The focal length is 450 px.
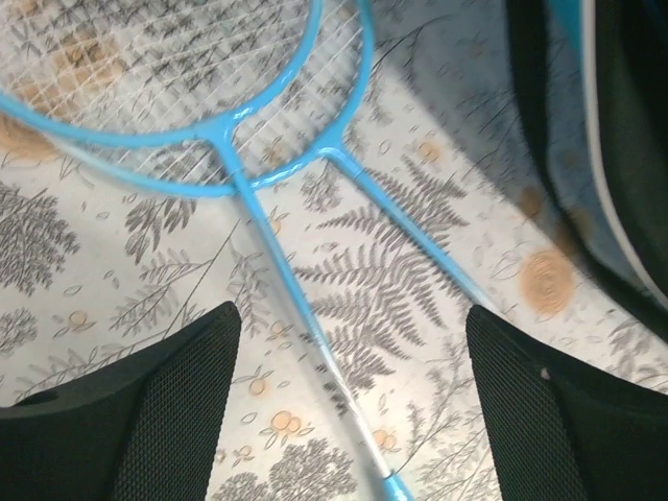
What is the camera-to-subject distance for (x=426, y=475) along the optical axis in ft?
0.894

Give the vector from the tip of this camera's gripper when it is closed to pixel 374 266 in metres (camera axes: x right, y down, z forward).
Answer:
(0.017, -0.011, 0.118)

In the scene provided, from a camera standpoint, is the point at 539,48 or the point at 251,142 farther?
the point at 539,48

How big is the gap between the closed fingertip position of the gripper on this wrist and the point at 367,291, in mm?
118

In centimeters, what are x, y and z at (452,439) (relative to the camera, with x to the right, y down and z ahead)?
(7.5, 12.0, 27.7)

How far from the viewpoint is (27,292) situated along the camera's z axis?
0.224 m

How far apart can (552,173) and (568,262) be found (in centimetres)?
6.3

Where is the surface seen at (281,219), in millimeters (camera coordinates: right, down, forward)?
(-29, -17, 255)

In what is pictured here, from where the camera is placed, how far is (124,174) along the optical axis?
0.236 m

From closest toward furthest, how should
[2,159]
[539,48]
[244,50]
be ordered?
[2,159]
[244,50]
[539,48]

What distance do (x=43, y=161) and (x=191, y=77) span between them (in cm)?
8.4

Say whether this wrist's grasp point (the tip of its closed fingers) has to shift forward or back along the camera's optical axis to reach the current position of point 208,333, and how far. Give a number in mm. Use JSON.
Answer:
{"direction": "back", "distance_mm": 30}

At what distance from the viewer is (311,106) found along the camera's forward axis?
26.1 cm

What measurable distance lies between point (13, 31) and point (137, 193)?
0.307 feet

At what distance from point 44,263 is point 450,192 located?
0.742ft

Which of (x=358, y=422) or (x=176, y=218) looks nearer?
(x=176, y=218)

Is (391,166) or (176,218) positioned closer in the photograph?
(176,218)

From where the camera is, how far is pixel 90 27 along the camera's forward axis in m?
0.233

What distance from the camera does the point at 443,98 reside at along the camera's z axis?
0.282 meters

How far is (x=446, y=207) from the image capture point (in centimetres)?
28.0

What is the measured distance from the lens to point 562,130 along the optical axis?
0.302 metres

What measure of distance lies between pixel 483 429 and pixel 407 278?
112 millimetres

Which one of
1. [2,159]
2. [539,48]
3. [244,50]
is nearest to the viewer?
[2,159]

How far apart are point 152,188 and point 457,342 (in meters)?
0.199

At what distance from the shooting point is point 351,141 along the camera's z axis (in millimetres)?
266

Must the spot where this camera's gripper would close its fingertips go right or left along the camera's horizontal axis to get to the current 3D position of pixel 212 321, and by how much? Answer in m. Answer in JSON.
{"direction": "left", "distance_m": 0.041}

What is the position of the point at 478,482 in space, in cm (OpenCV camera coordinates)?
(9.4, 15.0, 28.1)
